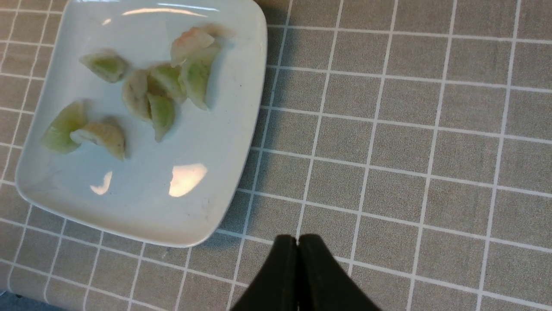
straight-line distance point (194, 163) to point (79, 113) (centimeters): 13.9
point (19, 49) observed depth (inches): 18.2
